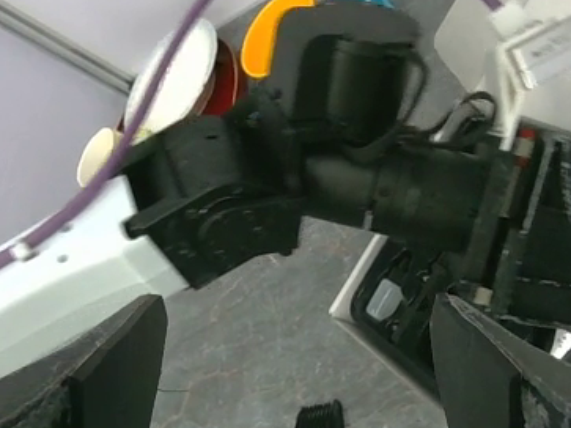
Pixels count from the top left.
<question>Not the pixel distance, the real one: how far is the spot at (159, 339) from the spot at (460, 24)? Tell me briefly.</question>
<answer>Around 392mm, point to point.</answer>
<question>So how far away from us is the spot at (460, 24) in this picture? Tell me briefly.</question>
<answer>It's 461mm away.</answer>
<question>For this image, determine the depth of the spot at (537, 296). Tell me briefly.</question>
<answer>323mm from the camera.</answer>
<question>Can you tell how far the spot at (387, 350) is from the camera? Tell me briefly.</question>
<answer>459mm, roughly.</answer>
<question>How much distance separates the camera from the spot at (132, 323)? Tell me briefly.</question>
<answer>126mm from the camera.</answer>
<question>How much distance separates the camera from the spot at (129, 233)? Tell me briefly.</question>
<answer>That's 289mm.</answer>
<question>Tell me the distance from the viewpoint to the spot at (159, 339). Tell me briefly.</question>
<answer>About 149mm.</answer>
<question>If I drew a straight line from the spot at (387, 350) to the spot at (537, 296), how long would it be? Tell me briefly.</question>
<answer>They're about 159mm apart.</answer>
